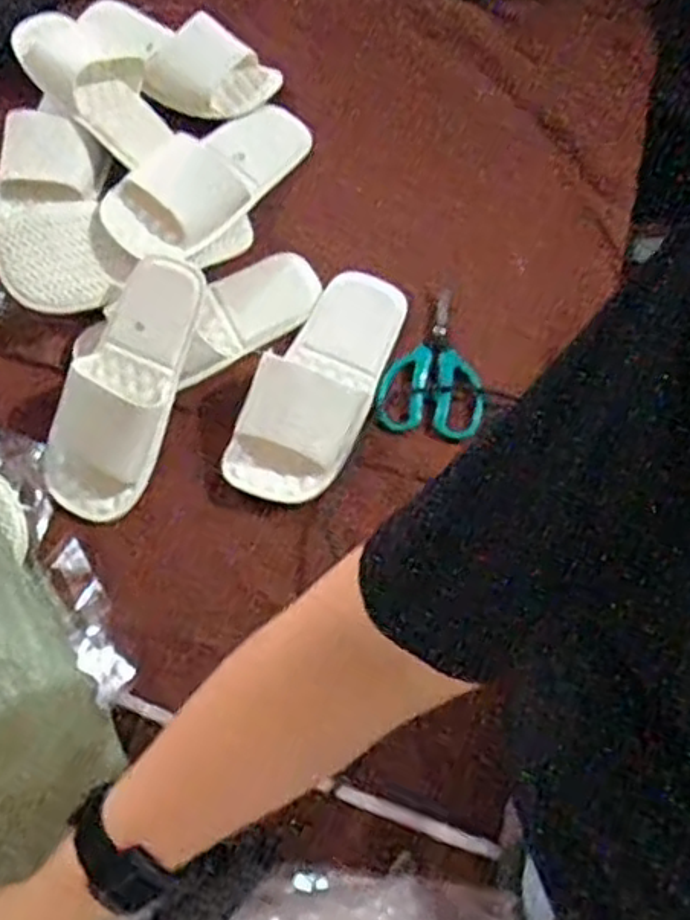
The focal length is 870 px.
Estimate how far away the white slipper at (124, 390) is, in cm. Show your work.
Edges: (162, 257), (83, 521)
Actual size across the line of sight ≈ 23.7 cm
Size in the image = √((162 - 83)² + (521 - 257)²) = 276 px
Distance from the camera = focal length × actual size / size in the image = 870 × 23.7 / 276 = 74.7 cm
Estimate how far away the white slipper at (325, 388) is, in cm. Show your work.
Edges: (361, 271), (269, 503)
Actual size across the line of sight ≈ 21.5 cm
Size in the image = √((361 - 269)² + (503 - 271)²) = 250 px
Distance from the camera = focal length × actual size / size in the image = 870 × 21.5 / 250 = 74.8 cm
